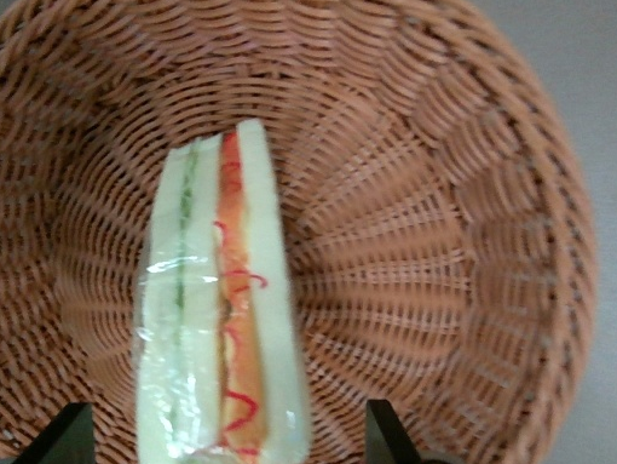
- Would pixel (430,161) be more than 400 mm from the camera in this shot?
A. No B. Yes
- A
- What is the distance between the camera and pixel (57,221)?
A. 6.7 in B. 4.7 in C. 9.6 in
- C
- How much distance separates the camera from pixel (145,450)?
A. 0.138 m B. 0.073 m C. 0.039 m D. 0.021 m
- A
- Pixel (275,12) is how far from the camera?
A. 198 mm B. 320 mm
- A
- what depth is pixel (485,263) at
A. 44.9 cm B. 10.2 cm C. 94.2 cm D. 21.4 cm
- D
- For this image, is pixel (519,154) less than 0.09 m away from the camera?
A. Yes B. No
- B
